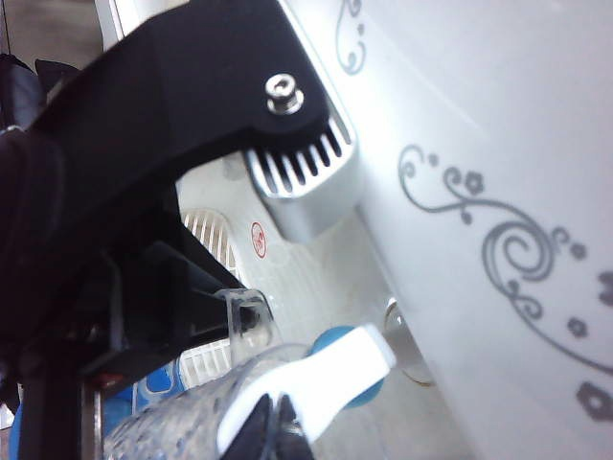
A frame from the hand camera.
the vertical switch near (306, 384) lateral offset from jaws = 0.3 in to the right
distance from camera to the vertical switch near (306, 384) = 4.2 in
